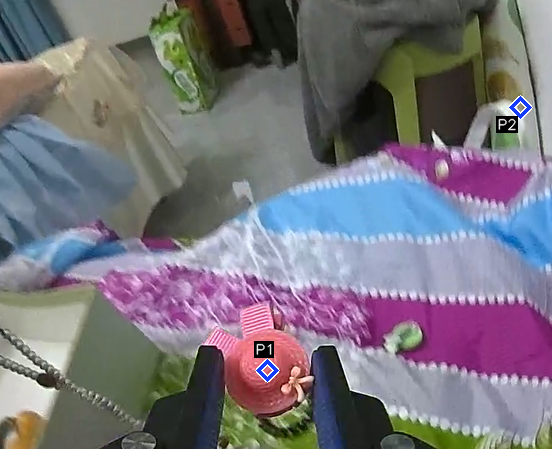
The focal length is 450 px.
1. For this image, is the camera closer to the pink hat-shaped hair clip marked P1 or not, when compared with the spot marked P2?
Yes.
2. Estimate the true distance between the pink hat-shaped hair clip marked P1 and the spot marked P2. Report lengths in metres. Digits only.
0.780
